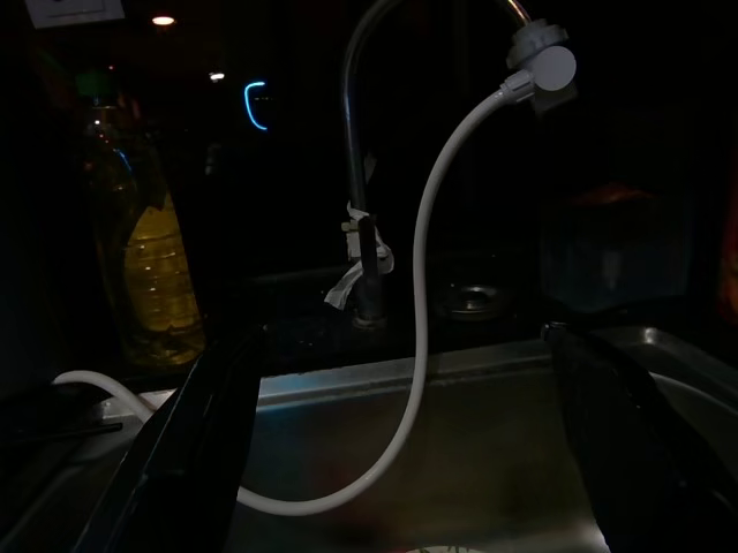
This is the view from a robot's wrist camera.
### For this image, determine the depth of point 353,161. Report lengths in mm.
About 409 mm.

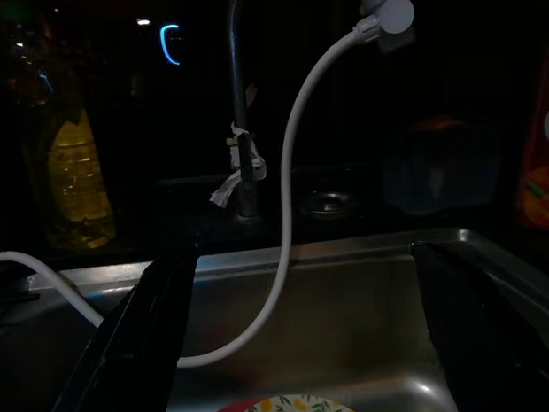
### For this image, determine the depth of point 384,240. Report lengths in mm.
About 416 mm.

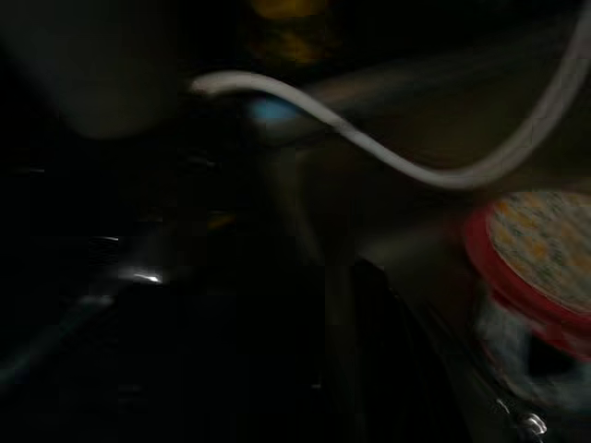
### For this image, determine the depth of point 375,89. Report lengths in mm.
About 305 mm.

